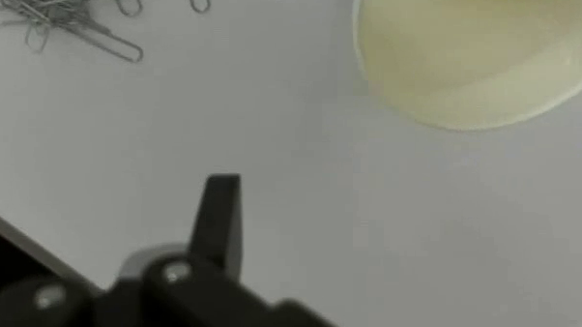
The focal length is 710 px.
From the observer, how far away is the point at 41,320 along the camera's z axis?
0.104 meters

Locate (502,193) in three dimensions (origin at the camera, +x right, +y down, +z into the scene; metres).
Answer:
(0.124, 0.018, 0.418)

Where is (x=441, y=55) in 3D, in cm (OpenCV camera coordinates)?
(5.8, -4.2, 27.1)

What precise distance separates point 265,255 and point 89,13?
0.184 meters

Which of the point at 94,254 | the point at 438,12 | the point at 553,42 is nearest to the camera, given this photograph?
the point at 553,42

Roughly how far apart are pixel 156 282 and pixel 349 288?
355mm

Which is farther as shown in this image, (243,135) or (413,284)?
(413,284)

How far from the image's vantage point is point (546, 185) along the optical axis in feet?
1.368

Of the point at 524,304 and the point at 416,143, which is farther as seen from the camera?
the point at 524,304

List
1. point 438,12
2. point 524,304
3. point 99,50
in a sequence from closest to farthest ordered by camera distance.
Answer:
point 438,12 < point 99,50 < point 524,304

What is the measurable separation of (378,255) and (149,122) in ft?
0.547

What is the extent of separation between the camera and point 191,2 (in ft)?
1.073

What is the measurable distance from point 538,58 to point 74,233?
0.915 feet

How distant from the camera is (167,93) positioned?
35.8 centimetres

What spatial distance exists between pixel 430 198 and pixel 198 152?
138mm

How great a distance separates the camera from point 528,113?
0.778 feet

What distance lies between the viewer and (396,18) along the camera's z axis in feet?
0.975

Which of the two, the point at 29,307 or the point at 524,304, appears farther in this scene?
the point at 524,304

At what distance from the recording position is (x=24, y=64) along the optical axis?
0.342 metres

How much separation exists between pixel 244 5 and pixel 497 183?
18.5 cm

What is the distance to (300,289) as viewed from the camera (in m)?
0.455

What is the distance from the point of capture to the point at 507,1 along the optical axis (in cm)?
28.4

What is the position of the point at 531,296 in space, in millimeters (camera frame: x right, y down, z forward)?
(160, 88, 476)
